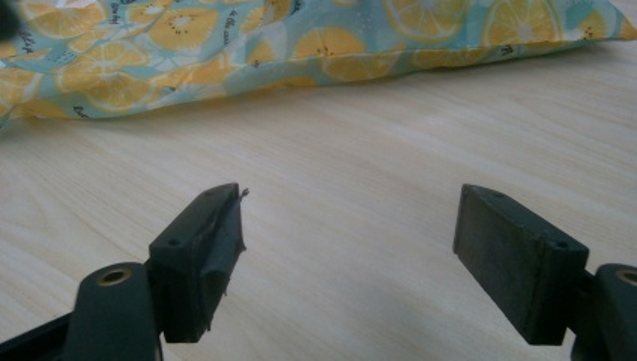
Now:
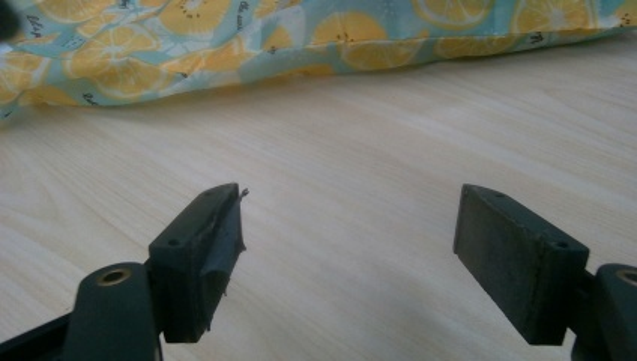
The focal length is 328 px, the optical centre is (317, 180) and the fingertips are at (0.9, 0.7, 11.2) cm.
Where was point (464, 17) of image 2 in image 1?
[438, 31]
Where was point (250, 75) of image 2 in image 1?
[235, 88]
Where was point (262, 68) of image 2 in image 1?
[246, 81]
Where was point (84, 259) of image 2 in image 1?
[73, 267]
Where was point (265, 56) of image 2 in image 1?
[249, 69]
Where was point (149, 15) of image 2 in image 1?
[139, 31]
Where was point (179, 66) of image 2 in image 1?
[168, 80]
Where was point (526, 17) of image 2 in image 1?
[496, 31]
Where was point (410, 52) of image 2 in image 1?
[388, 64]
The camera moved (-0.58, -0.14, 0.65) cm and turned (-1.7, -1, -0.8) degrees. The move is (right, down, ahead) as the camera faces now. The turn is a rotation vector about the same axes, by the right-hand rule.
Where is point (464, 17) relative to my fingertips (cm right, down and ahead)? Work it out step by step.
Same point in image 1: (438, 31)
Lens distortion: small
With the camera's turn undone = (438, 31) rotated by (1.7, 1, 0.8) degrees = (448, 20)
Parallax in x = 448 − 464 = -16 px
Pixels from centre = 448 − 317 = 131 px
Depth = (focal length × move right − pixels from centre × move ahead) ÷ parallax = (328 × (-0.58) − 131 × 0.65) ÷ (-16) = (-190.24 − 85.15) ÷ (-16) = -275.39 ÷ (-16) = 17.2 cm
Right of the camera = (x − centre x) × depth ÷ focal length = (464 − 317) × 17.2 ÷ 328 = 7.7 cm
Down from the camera = (y − centre y) × depth ÷ focal length = (17 − 180) × 17.2 ÷ 328 = -8.5 cm
From the fingertips = (right, down, depth) − fingertips = (7.7, -8.5, 17.2) − (0.9, 0.7, 11.2) = (6.8, -9.2, 6.0) cm
Would the fingertips close on that exact spot? no
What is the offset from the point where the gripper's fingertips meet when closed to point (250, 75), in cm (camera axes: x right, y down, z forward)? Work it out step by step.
Same point in image 1: (235, 88)
Lens distortion: small
With the camera's turn undone = (235, 88) rotated by (1.7, 1, 0.8) degrees = (242, 77)
Parallax in x = 242 − 250 = -8 px, too small to triangulate
Depth ≈ 17.1 cm
Right of the camera = (x − centre x) × depth ÷ focal length = (250 − 317) × 17.1 ÷ 328 = -3.5 cm
Down from the camera = (y − centre y) × depth ÷ focal length = (75 − 180) × 17.1 ÷ 328 = -5.5 cm
From the fingertips = (right, down, depth) − fingertips = (-3.5, -5.5, 17.1) − (0.9, 0.7, 11.2) = (-4.4, -6.2, 5.9) cm
Would the fingertips close on that exact spot? no
